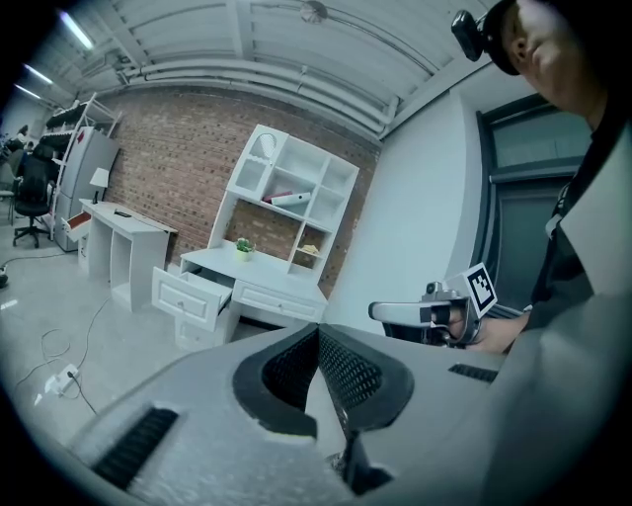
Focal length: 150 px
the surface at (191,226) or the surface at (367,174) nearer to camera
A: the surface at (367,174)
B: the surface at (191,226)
B
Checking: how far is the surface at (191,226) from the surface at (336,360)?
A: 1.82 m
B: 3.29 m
A
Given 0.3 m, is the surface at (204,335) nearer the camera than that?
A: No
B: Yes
A
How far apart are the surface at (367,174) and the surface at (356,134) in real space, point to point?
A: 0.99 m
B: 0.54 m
B
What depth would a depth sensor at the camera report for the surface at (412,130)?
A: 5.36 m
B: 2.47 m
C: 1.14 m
C
